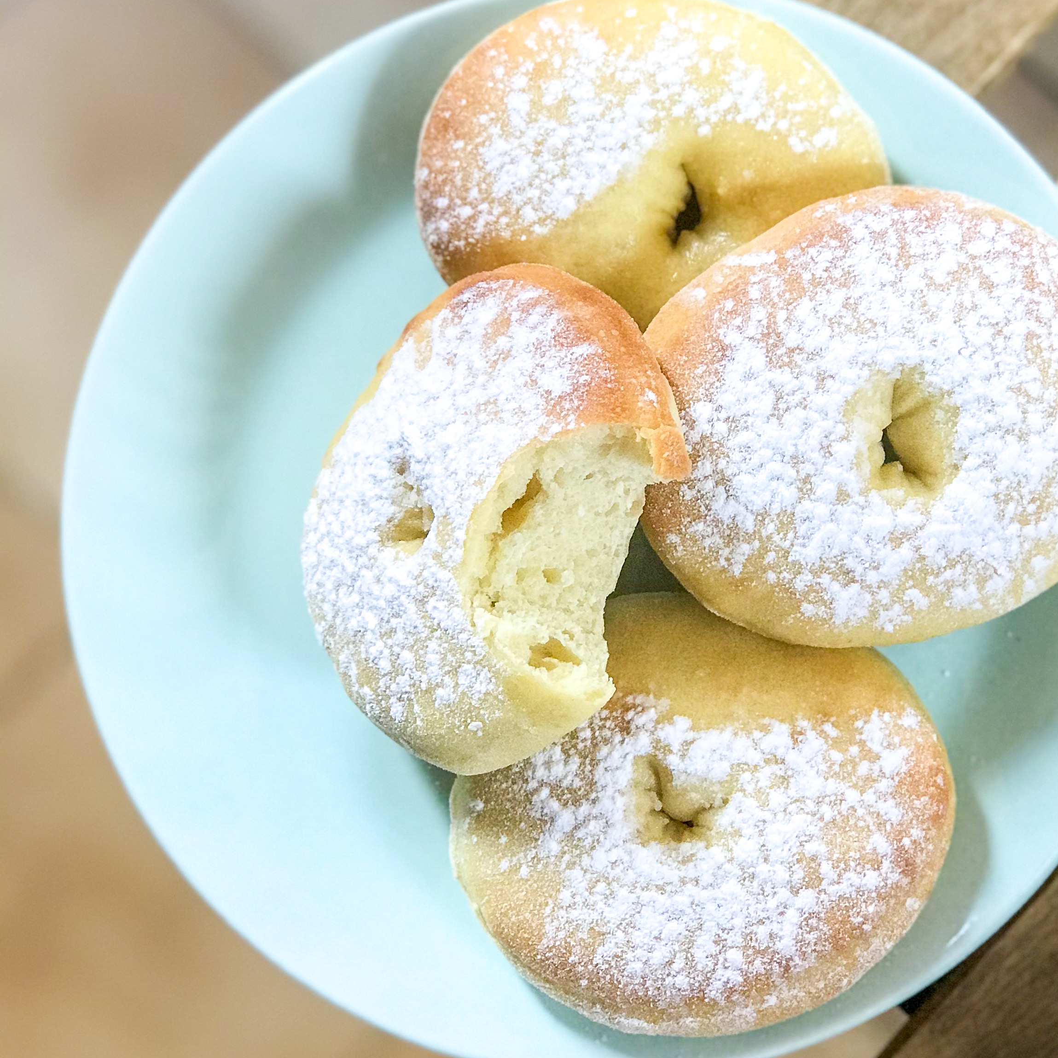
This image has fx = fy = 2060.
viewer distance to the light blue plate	41.3 centimetres
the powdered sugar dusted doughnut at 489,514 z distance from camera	35.2 centimetres
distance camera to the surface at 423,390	36.1 centimetres
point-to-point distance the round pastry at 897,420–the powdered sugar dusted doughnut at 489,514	7.6 centimetres
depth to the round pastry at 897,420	37.1 centimetres
